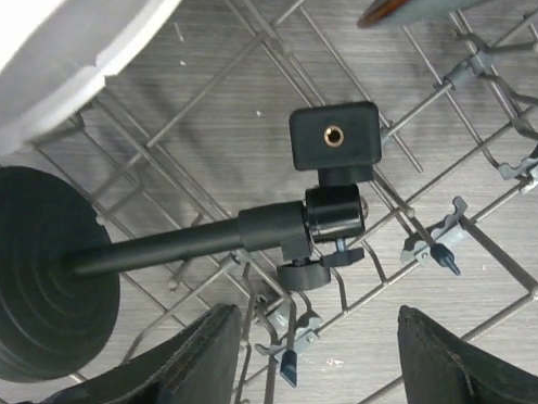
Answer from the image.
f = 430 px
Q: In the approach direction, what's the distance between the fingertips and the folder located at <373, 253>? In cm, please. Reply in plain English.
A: This photo doesn't show any folder.
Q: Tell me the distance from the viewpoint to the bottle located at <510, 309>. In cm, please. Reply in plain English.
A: I'd need a view that shows the bottle, and this one doesn't.
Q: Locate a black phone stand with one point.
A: <197, 240>
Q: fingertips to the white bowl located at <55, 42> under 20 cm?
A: yes
